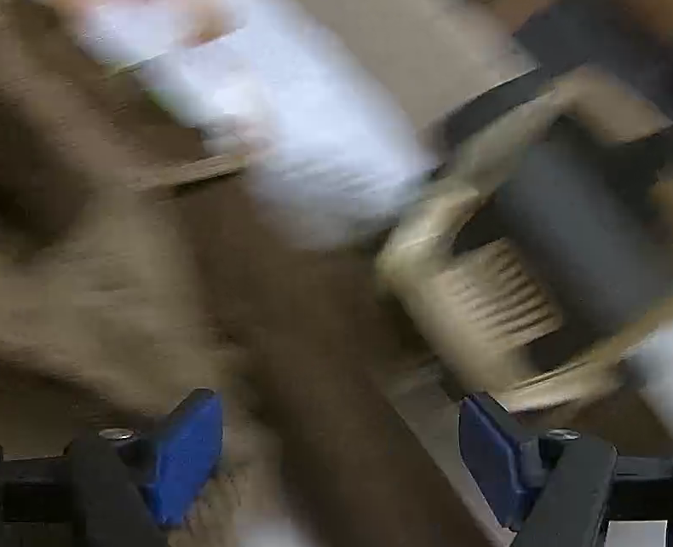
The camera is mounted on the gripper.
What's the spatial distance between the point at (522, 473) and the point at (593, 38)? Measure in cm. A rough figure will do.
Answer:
200 cm.
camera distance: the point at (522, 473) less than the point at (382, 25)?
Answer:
Yes.
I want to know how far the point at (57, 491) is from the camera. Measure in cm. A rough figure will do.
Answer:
9 cm.
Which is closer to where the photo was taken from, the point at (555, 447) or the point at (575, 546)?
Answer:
The point at (575, 546).
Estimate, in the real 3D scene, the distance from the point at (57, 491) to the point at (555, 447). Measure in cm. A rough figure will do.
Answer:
8 cm.
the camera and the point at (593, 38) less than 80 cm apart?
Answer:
No.
